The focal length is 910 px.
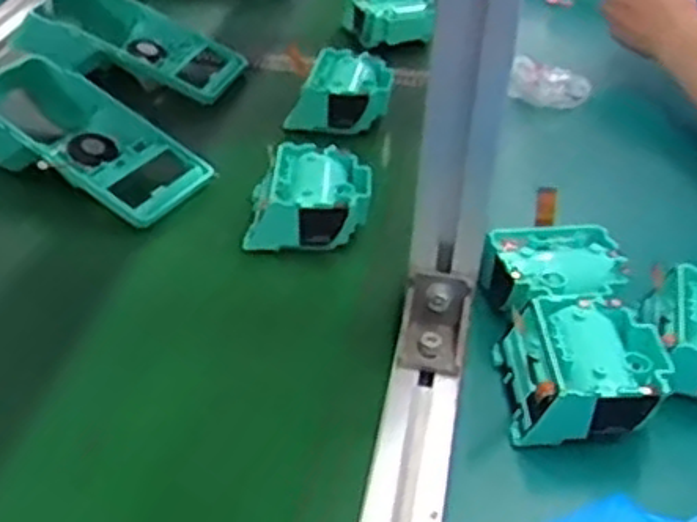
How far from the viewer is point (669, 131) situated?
2.330 feet

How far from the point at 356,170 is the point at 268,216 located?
0.071m

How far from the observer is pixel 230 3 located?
0.983 m

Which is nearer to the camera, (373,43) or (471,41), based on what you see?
(471,41)

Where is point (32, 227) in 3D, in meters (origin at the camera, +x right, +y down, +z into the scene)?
(-0.209, -0.022, 0.610)

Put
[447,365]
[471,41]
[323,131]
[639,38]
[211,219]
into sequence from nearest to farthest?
1. [471,41]
2. [447,365]
3. [211,219]
4. [323,131]
5. [639,38]

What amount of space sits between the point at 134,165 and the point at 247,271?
0.122 meters

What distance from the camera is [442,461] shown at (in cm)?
45.6

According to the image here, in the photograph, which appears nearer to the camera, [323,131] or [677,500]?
[677,500]

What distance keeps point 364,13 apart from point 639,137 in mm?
283

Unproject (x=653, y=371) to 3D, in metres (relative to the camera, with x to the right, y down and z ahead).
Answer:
(0.154, 0.056, 0.457)

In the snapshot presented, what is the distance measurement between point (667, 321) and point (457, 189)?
5.71 inches

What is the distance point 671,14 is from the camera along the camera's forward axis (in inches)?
29.55

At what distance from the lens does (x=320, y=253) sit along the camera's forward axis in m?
0.591

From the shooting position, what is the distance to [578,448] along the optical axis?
1.517 ft

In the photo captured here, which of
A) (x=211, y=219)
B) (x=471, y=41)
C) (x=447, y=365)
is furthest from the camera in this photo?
(x=211, y=219)

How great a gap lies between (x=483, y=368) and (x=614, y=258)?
0.340 ft

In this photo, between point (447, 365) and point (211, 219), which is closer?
point (447, 365)

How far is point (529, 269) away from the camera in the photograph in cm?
51.7

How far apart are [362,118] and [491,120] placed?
22.1 centimetres

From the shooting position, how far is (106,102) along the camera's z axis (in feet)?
2.203

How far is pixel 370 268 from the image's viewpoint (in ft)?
1.944

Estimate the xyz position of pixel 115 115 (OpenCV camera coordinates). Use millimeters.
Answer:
(-170, -106, 673)
